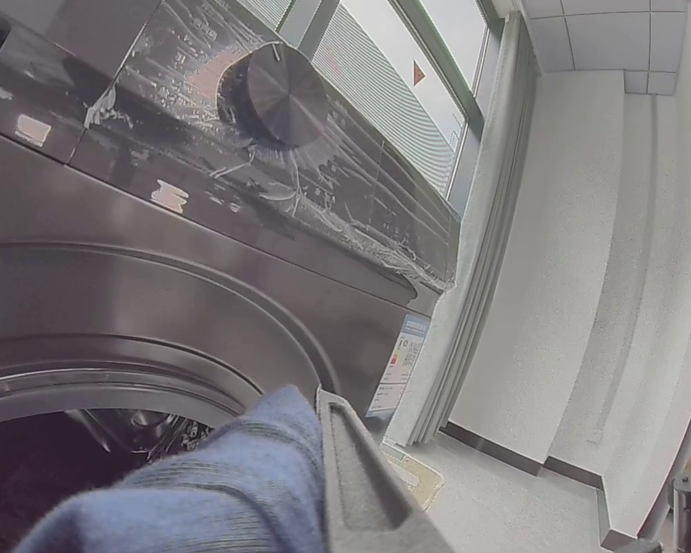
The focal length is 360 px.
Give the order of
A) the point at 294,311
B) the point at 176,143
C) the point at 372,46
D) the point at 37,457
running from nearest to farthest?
1. the point at 176,143
2. the point at 294,311
3. the point at 37,457
4. the point at 372,46

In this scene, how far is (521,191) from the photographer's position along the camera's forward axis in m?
2.417

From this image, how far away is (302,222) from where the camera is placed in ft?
0.689

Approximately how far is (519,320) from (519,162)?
107.0 centimetres

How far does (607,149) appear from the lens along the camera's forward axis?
2.126 meters

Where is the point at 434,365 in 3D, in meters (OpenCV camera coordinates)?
(0.478, 0.481, 1.916)

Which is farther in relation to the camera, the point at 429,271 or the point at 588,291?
the point at 588,291

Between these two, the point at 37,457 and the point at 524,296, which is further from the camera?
the point at 524,296

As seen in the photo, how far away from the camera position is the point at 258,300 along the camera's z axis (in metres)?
0.211

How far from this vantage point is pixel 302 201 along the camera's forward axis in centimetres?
20.3

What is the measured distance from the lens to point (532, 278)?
2.306m

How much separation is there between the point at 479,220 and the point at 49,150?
6.725 feet

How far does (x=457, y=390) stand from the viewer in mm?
2343

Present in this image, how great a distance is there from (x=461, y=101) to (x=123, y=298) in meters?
2.226

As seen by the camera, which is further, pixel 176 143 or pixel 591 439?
pixel 591 439

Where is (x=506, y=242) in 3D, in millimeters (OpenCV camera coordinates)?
(1128, -208, 2404)

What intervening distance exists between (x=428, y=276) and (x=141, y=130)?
28.2 centimetres

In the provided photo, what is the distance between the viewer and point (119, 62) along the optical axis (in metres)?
0.108

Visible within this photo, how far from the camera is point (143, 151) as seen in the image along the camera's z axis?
0.131 m

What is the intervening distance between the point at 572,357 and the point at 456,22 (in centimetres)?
217.4

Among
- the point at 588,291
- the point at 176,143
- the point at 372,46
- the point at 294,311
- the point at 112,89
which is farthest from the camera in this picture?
the point at 588,291

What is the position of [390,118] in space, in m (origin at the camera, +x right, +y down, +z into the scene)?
(0.217, -0.700, 1.492)

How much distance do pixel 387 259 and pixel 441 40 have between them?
1848mm
